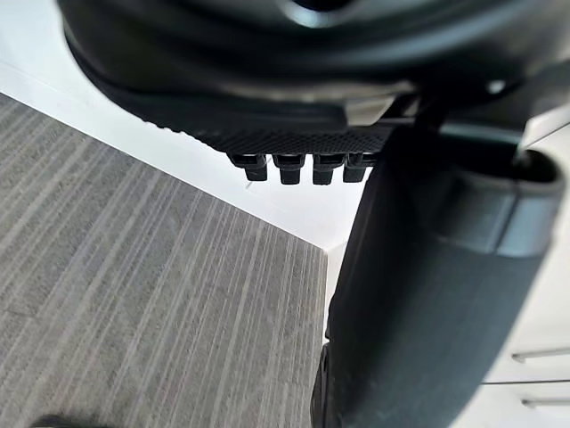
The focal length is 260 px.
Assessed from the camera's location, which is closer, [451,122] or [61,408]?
[451,122]

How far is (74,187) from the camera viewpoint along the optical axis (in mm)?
591

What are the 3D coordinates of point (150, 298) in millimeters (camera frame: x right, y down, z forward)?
(-324, 160, 587)

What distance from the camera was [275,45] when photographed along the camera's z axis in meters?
0.042

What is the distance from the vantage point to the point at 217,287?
2.245 ft

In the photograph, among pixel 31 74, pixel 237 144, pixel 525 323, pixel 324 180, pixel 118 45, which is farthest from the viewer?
pixel 31 74

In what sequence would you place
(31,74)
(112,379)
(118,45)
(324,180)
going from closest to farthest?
1. (118,45)
2. (324,180)
3. (112,379)
4. (31,74)

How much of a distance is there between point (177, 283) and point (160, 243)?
0.107 metres

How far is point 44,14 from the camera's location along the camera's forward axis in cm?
48.6

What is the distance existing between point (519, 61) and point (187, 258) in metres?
0.710

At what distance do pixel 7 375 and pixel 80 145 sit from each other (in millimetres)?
493

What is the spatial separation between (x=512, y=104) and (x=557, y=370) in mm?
513

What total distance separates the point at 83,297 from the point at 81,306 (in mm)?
17

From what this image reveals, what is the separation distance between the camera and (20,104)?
1.940 feet

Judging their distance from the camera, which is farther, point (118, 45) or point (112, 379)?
point (112, 379)

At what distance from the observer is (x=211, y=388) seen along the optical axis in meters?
0.582

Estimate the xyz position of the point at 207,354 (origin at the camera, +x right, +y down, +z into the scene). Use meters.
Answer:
(-0.203, 0.294, 0.607)

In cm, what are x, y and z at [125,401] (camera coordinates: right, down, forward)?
(-32.1, 32.9, 49.3)

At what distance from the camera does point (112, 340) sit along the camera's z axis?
1.708 feet

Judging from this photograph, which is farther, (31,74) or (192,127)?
(31,74)

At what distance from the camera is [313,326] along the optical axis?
80.2 cm

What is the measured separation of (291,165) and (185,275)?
62.1cm

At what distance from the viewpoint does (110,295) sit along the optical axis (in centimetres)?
54.8
